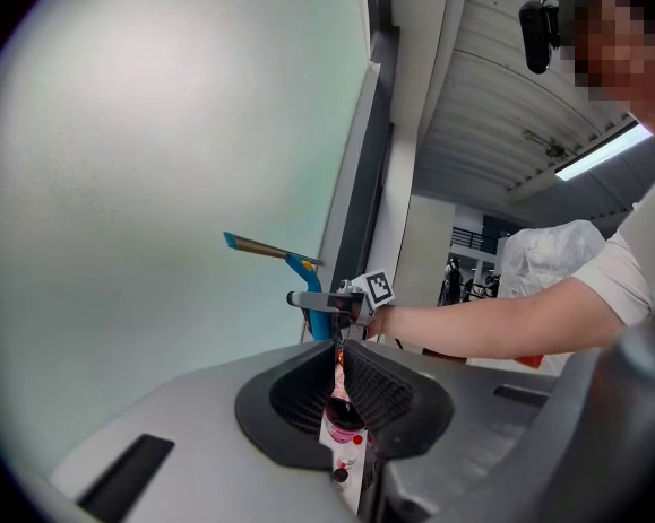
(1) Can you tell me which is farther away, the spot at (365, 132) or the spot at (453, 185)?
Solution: spot at (453, 185)
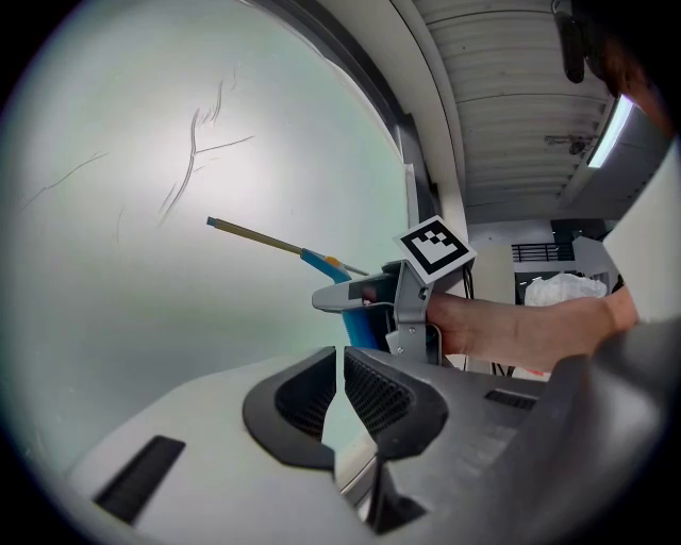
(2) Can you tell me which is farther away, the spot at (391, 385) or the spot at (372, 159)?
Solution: spot at (372, 159)
